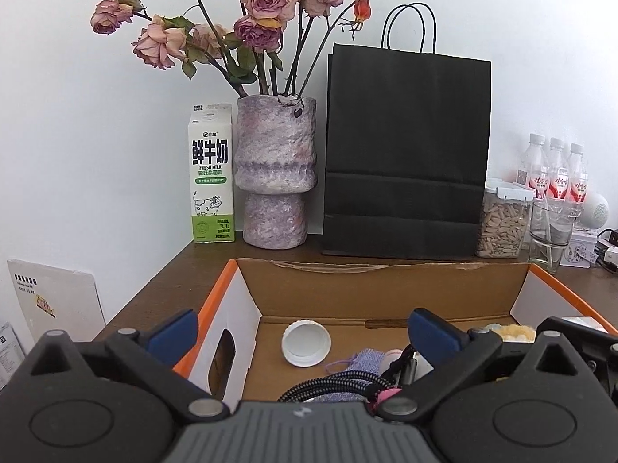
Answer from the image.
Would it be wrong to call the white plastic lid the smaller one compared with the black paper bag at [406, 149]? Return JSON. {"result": "no"}
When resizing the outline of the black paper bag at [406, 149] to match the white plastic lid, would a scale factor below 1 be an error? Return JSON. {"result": "no"}
